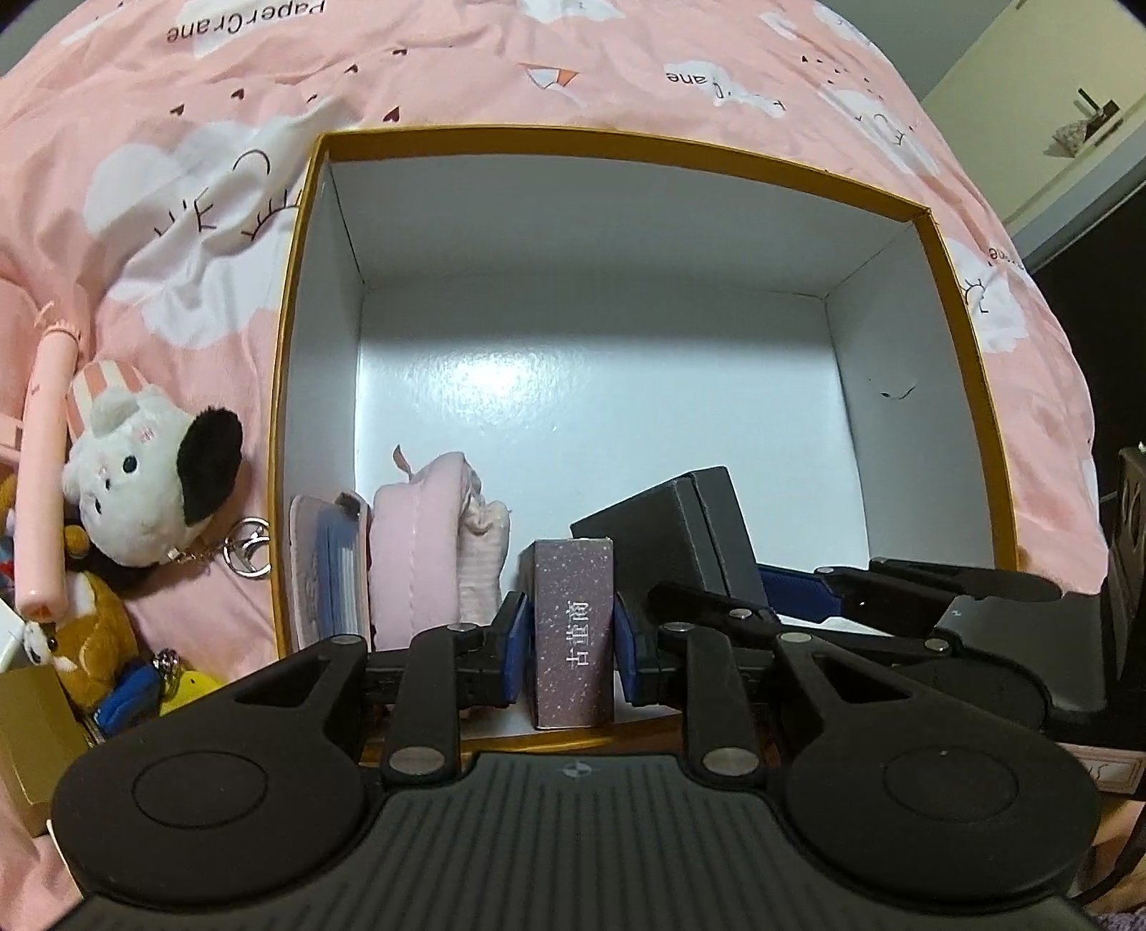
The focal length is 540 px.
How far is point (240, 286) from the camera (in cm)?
24.4
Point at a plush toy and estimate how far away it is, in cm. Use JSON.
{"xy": [137, 473], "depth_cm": 16.8}
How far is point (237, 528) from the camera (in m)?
0.221
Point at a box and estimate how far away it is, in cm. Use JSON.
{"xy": [301, 287], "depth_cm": 15.5}
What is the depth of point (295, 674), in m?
0.080
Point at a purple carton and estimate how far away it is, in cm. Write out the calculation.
Location: (575, 631)
Edges: (571, 538), (576, 727)
Size in pixels = √((576 − 571)² + (727 − 538)²) = 189 px
True size ≈ 5.3 cm
Distance from the camera = focal length × true size / size in pixels = 540 × 5.3 / 189 = 15.1 cm
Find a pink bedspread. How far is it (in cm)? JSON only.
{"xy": [180, 144], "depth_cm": 21.2}
